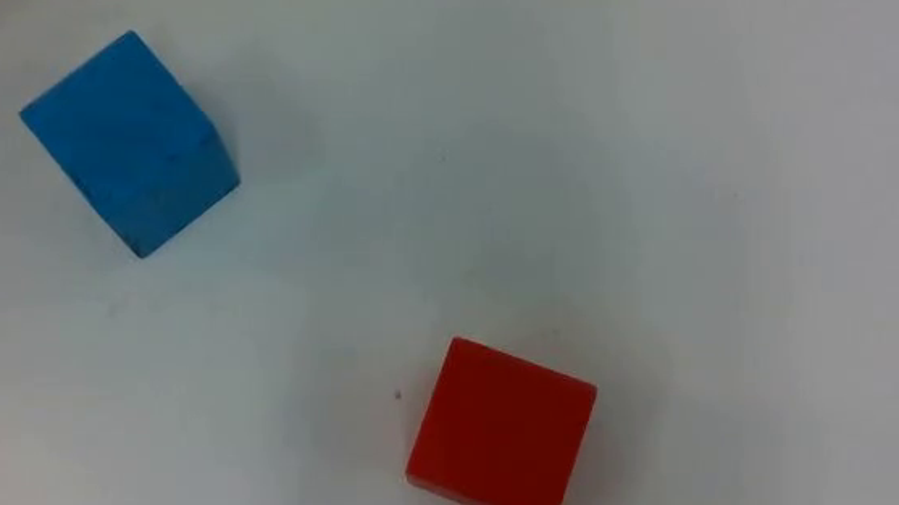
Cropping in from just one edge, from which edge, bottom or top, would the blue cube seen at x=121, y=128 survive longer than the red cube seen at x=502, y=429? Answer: bottom
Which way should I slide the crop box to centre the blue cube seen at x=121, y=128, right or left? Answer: left
